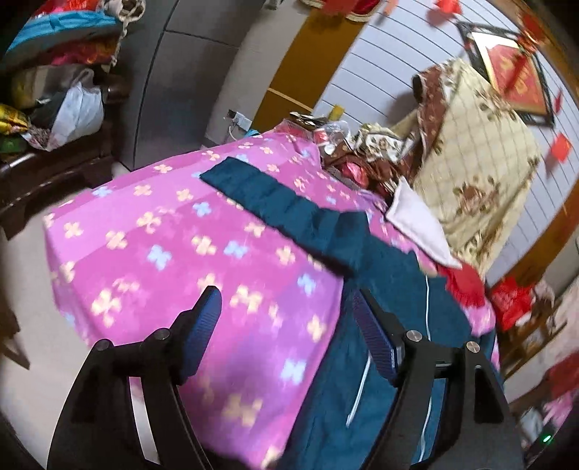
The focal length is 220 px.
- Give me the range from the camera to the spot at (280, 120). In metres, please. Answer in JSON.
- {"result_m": 1.281}
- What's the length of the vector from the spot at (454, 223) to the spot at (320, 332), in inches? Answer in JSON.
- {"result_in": 42.2}
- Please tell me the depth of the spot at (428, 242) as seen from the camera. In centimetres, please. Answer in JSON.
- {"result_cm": 78.7}
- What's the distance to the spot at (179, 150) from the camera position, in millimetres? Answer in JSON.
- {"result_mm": 1279}
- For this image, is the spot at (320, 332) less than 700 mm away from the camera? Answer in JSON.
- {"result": true}
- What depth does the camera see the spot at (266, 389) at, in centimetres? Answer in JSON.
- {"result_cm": 25.0}
